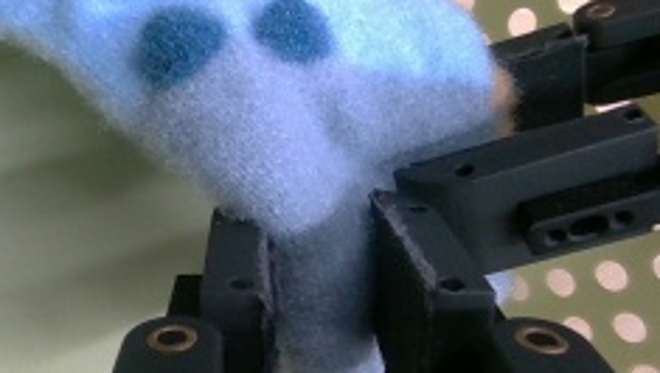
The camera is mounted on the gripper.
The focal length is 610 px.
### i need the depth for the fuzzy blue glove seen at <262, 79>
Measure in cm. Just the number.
8.3

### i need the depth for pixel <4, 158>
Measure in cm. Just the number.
14.4

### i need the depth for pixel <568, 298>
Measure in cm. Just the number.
18.8

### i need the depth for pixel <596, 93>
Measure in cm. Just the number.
13.2

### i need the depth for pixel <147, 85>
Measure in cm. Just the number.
7.9

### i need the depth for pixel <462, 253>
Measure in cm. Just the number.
7.8

